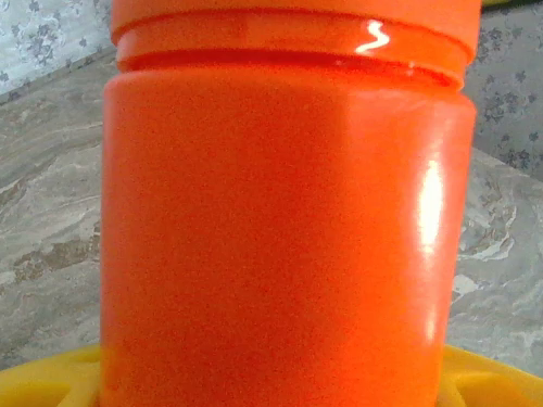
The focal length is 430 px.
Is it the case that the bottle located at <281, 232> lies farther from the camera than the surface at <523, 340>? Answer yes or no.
No.
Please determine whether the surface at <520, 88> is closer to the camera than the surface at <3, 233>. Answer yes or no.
No.
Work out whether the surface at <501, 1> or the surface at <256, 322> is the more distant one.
The surface at <501, 1>.
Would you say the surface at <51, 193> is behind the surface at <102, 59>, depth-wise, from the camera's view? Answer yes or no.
No.
